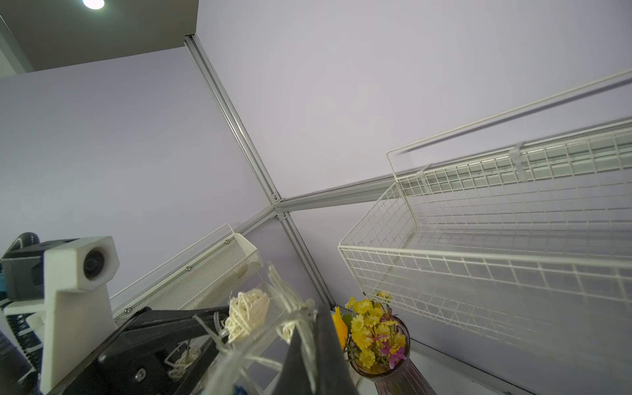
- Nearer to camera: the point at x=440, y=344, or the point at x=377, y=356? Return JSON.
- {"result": "point at x=377, y=356"}
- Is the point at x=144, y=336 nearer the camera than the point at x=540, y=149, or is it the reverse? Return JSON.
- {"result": "point at x=144, y=336"}
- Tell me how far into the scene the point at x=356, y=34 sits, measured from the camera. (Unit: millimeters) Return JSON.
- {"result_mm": 312}
